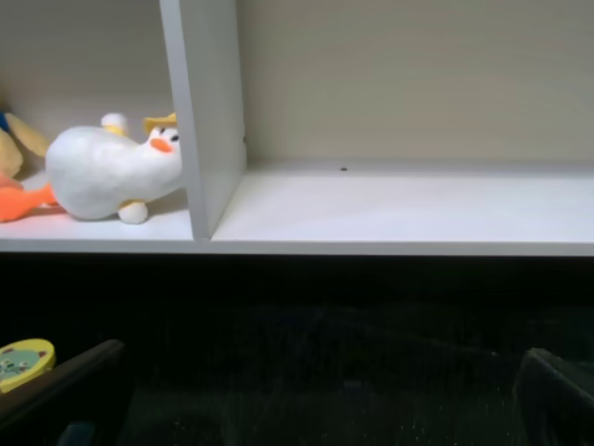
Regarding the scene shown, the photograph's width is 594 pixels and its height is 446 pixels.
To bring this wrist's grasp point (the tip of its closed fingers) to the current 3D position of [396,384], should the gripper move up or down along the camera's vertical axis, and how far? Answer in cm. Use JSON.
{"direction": "down", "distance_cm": 8.9}

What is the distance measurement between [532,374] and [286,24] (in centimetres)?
40.7

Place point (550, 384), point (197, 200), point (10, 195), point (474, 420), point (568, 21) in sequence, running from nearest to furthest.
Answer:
point (550, 384) → point (474, 420) → point (197, 200) → point (10, 195) → point (568, 21)

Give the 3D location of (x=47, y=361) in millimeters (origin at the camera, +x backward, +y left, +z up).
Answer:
(-313, 186, -103)

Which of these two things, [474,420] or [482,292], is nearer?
[474,420]

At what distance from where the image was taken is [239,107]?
1.401ft

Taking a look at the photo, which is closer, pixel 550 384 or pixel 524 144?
pixel 550 384

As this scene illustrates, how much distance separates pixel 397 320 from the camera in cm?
35.3

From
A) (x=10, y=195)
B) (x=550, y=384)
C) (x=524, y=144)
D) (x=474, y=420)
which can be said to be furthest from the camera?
(x=524, y=144)

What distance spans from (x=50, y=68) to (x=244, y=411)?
1.284 feet

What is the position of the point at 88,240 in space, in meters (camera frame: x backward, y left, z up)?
(-0.330, 0.164, -0.014)

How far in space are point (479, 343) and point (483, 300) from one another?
0.057 metres

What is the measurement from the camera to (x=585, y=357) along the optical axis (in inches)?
11.98

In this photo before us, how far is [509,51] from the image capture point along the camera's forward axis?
1.354 feet

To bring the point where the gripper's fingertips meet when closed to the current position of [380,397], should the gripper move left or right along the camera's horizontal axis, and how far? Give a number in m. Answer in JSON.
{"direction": "right", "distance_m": 0.053}

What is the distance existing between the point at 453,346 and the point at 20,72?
0.498 meters

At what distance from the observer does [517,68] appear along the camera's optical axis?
16.52 inches

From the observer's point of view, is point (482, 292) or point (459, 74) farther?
point (459, 74)

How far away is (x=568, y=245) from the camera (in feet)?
1.025

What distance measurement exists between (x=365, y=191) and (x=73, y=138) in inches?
10.17

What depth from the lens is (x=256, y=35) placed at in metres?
0.419

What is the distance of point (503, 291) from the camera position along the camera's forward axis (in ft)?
1.232

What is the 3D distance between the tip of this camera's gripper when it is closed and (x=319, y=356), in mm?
237

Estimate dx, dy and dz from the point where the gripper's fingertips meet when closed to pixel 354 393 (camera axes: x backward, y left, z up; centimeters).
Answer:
(-19.3, -3.5, -9.3)

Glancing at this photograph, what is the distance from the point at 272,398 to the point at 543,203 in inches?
11.90

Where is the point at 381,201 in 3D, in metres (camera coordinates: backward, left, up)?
(-0.380, -0.081, 0.020)

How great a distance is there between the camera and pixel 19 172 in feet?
1.414
